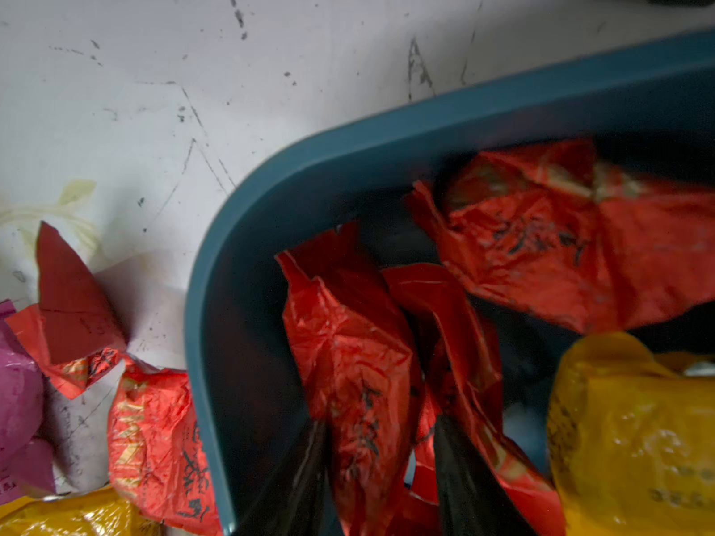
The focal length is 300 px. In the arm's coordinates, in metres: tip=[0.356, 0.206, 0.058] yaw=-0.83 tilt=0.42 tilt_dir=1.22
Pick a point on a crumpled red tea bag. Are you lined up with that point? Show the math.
Crumpled red tea bag: at (361, 353)
Going straight down, the gripper lands at: (379, 433)
Gap right in the image ≈ -0.004 m
Gap up in the image ≈ 0.027 m
Image right, in the arm's axes = (cos(yaw), sin(yaw)) = (cos(-0.83), sin(-0.83)) = (0.675, -0.738)
Image up, in the arm's axes = (-sin(yaw), cos(yaw)) = (0.738, 0.675)
Move = gap right · image right + gap up · image up = -0.004 · (0.675, -0.738) + 0.027 · (0.738, 0.675) = (0.017, 0.021) m
Target = tip + move = (0.356, 0.206) + (0.017, 0.021) = (0.373, 0.227) m
Length of the move = √(0.017² + 0.021²) = 0.027 m
Lined up (within 0.02 m)? 0.027 ≥ 0.02, so no
